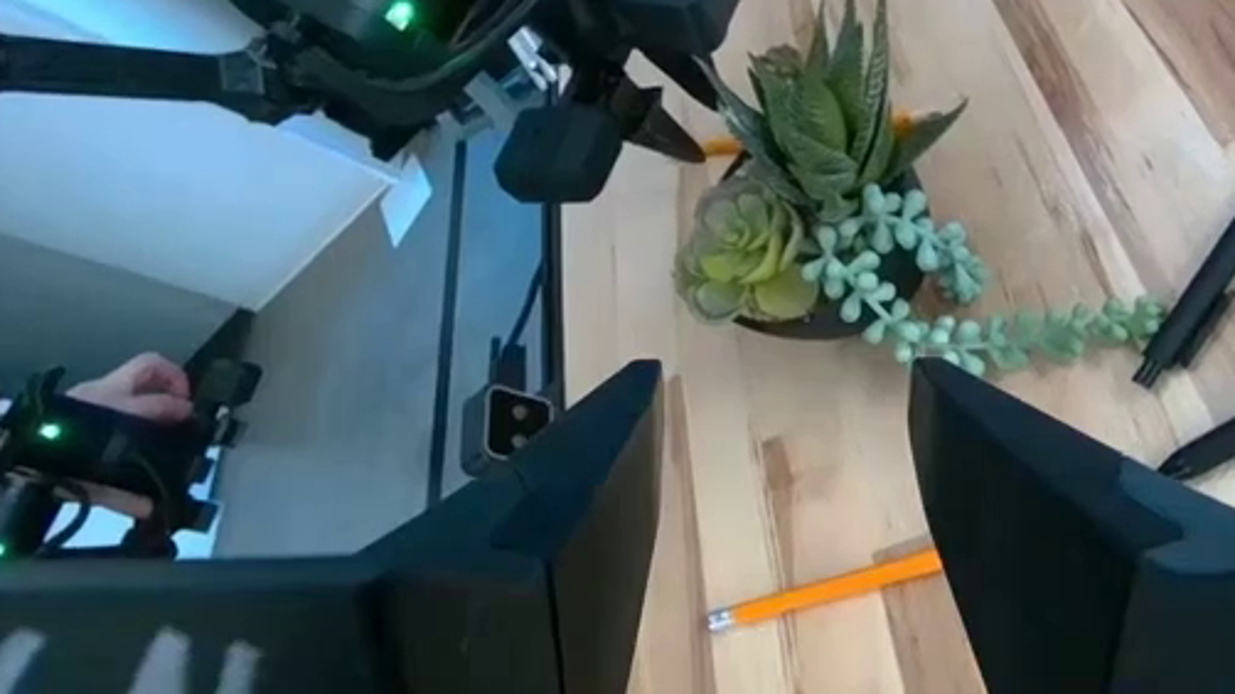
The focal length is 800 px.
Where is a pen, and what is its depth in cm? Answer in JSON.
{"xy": [1201, 306], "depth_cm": 26.0}
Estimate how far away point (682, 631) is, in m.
0.362
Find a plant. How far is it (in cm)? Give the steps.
Pixel: (736, 269)
Endpoints: (743, 178), (747, 316)
Apparent span = √((747 − 743)² + (316 − 178)²) = 138 px
Actual span ≈ 5.6 cm
Depth = focal length × actual span / apparent span = 800 × 5.6 / 138 = 32.5 cm
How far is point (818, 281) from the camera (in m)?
0.301
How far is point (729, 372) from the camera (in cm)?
40.1
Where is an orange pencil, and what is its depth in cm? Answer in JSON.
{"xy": [916, 564], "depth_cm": 29.8}
